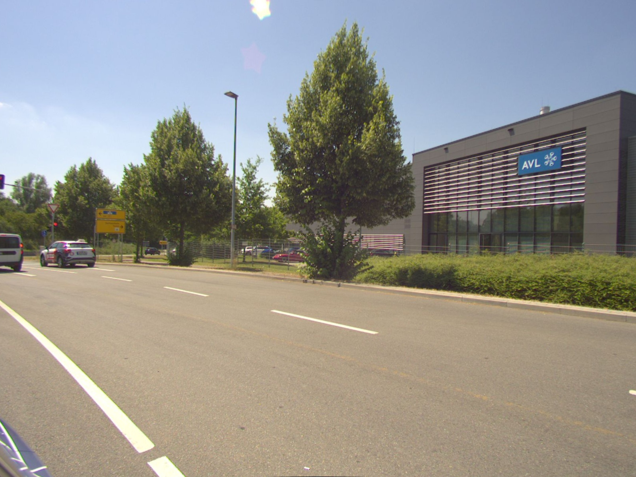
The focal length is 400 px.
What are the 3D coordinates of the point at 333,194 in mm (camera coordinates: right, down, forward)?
(540, -1469, 13819)

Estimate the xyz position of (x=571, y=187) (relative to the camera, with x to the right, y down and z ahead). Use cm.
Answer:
(1696, -333, 2636)

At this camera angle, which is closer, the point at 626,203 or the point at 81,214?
the point at 626,203

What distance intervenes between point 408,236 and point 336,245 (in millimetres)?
37407

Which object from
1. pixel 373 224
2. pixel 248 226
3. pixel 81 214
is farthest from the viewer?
pixel 81 214

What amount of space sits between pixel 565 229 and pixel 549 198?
4365 millimetres

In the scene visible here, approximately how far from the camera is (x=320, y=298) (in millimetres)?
9484

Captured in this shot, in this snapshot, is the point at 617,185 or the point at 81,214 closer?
the point at 617,185

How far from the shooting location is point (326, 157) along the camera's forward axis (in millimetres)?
13311

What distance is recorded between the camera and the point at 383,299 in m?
9.25

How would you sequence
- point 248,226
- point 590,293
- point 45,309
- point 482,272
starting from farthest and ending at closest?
point 248,226
point 482,272
point 590,293
point 45,309

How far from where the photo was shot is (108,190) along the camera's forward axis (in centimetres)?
4772

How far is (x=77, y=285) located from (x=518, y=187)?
95.9 feet

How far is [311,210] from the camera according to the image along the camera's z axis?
14606 mm

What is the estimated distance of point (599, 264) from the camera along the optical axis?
36.6 ft

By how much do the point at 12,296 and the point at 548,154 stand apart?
30840mm

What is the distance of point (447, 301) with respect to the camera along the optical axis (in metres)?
8.64

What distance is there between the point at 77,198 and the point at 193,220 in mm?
27047

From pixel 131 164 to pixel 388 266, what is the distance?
680 inches

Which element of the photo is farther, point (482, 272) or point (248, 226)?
point (248, 226)

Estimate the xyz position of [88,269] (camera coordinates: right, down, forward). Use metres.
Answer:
(-12.61, 1.64, 21.94)

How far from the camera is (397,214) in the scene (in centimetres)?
1405

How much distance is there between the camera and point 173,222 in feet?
87.6
